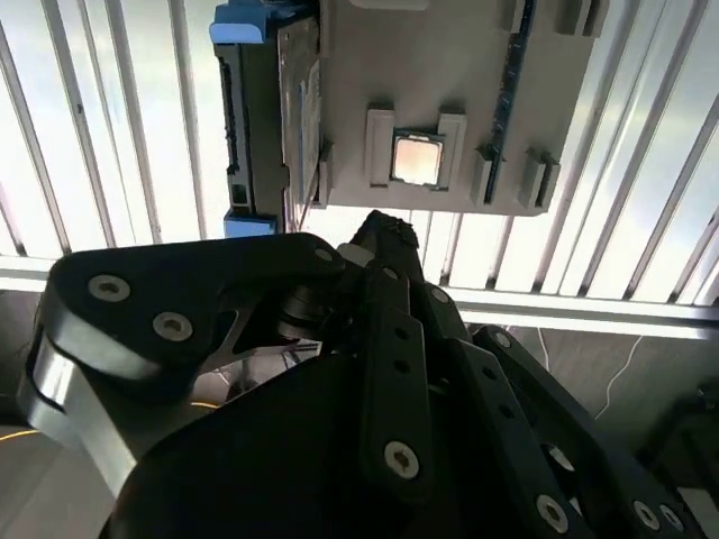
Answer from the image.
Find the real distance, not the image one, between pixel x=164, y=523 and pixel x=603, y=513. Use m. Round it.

0.08

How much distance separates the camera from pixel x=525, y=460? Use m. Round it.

0.07

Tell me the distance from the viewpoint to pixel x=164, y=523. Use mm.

51

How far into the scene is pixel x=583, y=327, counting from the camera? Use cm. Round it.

40

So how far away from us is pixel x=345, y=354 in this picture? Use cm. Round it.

9

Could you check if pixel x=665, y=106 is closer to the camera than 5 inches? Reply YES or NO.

NO

